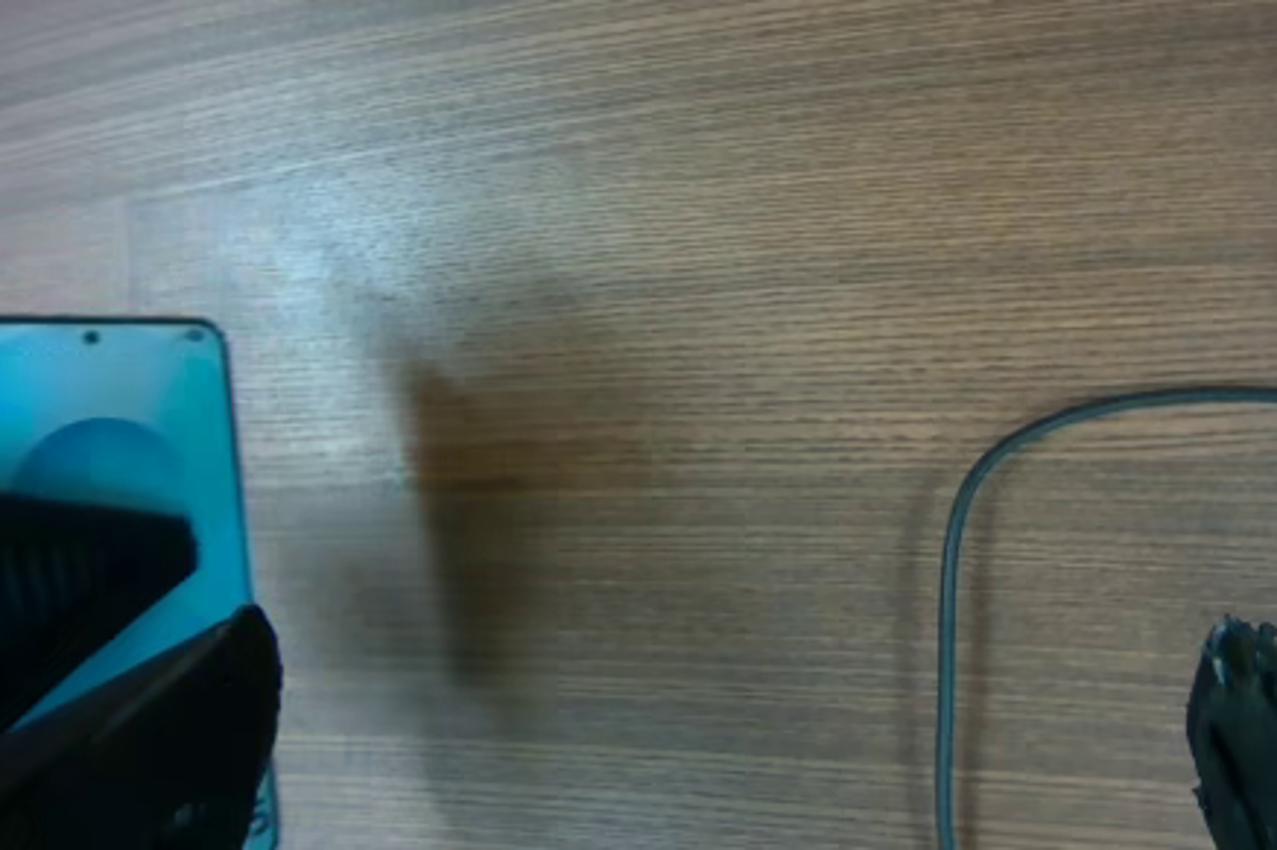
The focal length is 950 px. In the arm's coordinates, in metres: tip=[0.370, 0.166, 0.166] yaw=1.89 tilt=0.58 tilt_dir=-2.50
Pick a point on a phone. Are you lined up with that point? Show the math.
Phone: at (74, 407)
Spot straight below the gripper: (866, 517)
Gap right in the image: about -0.183 m
Gap up in the image: about 0.029 m
Image right, in the arm's axes = (cos(yaw), sin(yaw)) = (cos(1.89), sin(1.89)) = (-0.314, 0.949)
Image up, in the arm's axes = (-sin(yaw), cos(yaw)) = (-0.949, -0.314)
Move = gap right * image right + gap up * image up = -0.183 * (-0.314, 0.949) + 0.029 * (-0.949, -0.314) = (0.030, -0.183) m
Target = tip + move = (0.370, 0.166) + (0.030, -0.183) = (0.400, -0.017) m
Distance to move = sqrt(0.030^2 + (-0.183)^2) = 0.185 m
Lined up (within 0.02 m)? 0.185 >= 0.02, so no
